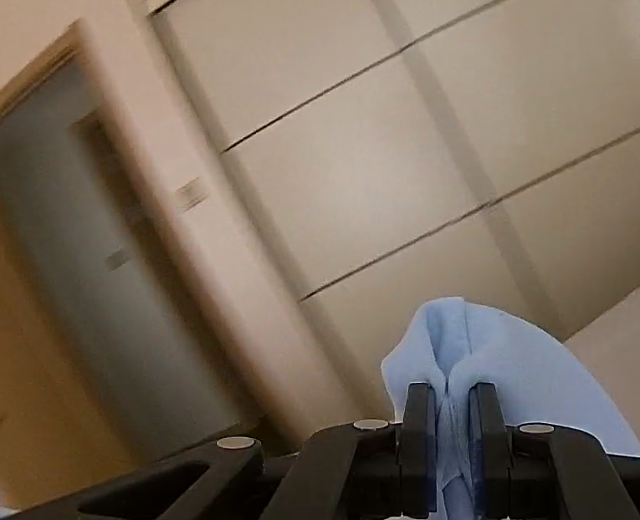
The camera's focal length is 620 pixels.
What's the distance from my viewpoint to the spot at pixel (79, 259)? Reply in plain English. -> 3.0 m from the camera.
So how far away from us is the spot at pixel (299, 193) in this picture? Reply in plain English. -> Around 2.4 m.
Along the viewing direction, how far away is the spot at pixel (243, 293)? Reply in plain English. -> About 2.5 m.
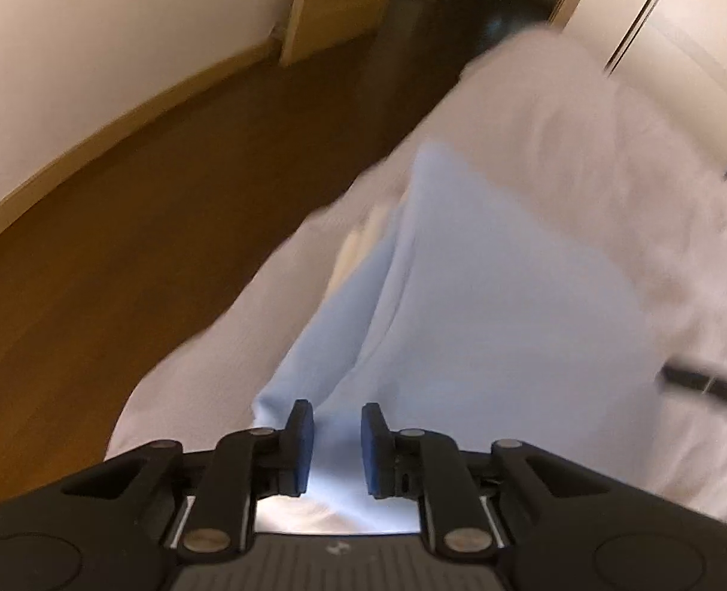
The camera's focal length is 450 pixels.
What's the distance from my viewpoint to the spot at pixel (139, 258)? Reply in plain English. -> 1.0 m from the camera.
So how far away from us is the white bed at (649, 173) in this picture? Reply in plain English. -> Around 0.6 m.
Along the viewing direction, how far away is the spot at pixel (119, 138)? Reply in plain English. -> About 1.1 m.
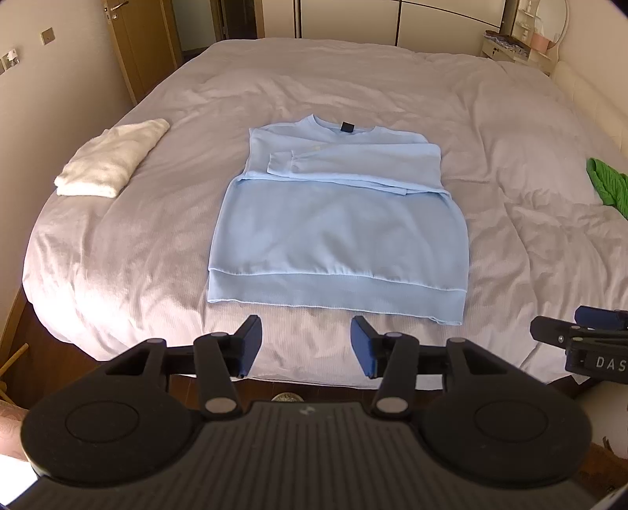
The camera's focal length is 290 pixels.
What's the distance from my viewpoint to the folded white towel at (112, 161)? Reply in plain English. -> 0.6 m from the camera.
So how far away from us is the spot at pixel (334, 186) in this picture? Reply in plain English. -> Around 0.6 m.
Along the viewing direction, how far away is the pale grey duvet at (353, 90)? Reply in plain English. -> About 0.8 m.
